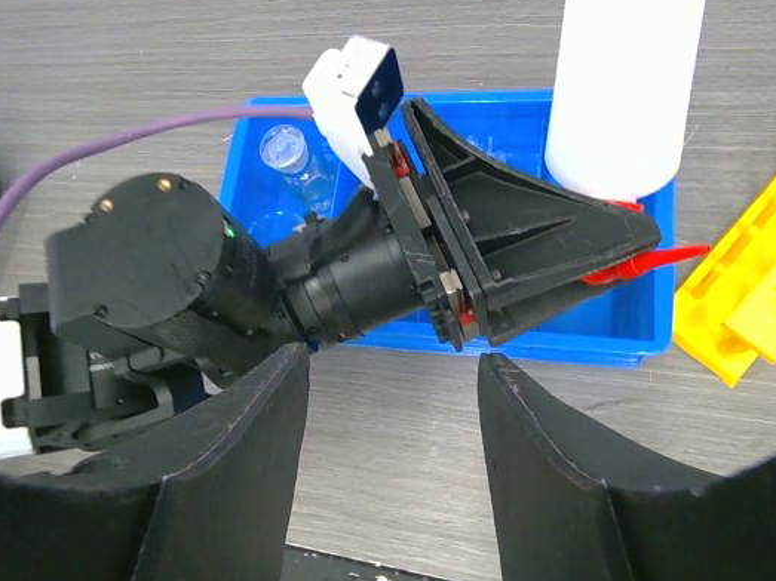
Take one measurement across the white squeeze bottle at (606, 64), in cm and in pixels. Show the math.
Physical size ≈ 5.6 cm
Edges: (559, 58), (691, 76)
Size in the image = √((691 − 559)² + (76 − 58)²) = 133 px
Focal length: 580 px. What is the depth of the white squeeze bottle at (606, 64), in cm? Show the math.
Distance = focal length × physical size ÷ size in the image = 580 × 5.6 ÷ 133 = 24.4 cm
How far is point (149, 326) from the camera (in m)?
0.193
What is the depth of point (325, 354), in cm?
51.2
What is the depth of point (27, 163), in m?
0.647
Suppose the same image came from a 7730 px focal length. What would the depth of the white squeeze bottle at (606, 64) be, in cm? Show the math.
Distance = focal length × physical size ÷ size in the image = 7730 × 5.6 ÷ 133 = 325.5 cm
